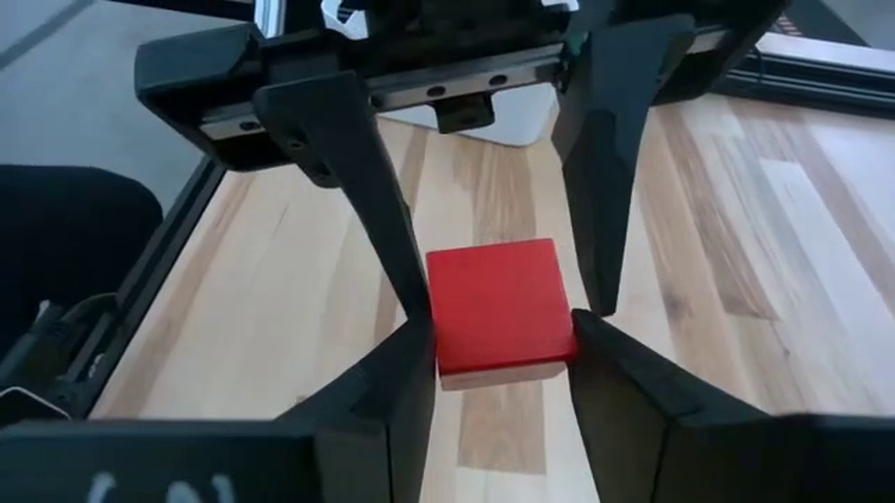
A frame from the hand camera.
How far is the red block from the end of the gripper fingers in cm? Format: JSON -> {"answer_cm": 0.9}
